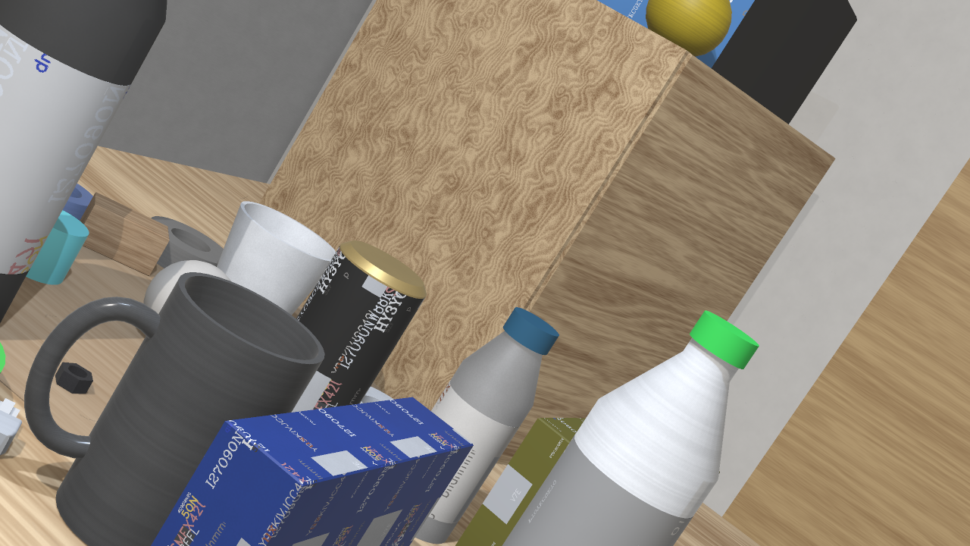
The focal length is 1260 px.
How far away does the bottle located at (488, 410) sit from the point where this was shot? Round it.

28 inches or so.

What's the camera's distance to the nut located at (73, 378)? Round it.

Estimated at 25 inches.

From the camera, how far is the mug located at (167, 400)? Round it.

Looks like 20 inches.

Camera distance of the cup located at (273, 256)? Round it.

The camera is 33 inches from the cup located at (273, 256).

